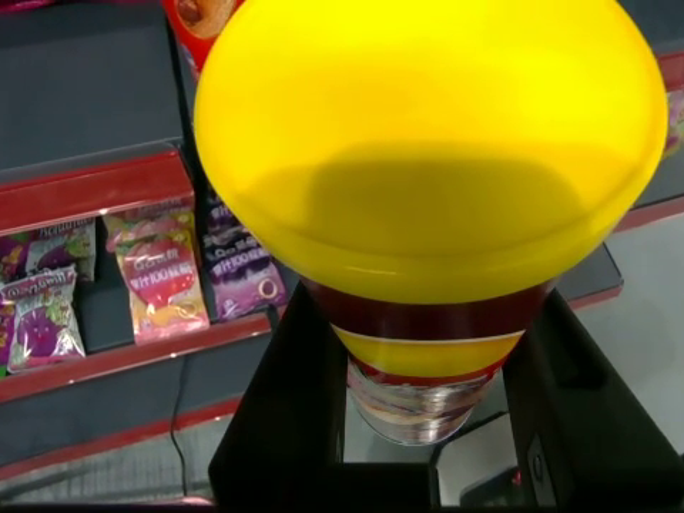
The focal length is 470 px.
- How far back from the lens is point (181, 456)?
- It's roughly 1129mm from the lens.
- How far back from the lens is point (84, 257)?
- It's roughly 790mm from the lens.
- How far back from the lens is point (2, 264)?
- It's roughly 788mm from the lens.
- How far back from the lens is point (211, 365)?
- It's roughly 1121mm from the lens.
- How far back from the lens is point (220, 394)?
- It's roughly 1099mm from the lens.
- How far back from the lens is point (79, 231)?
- It's roughly 811mm from the lens.
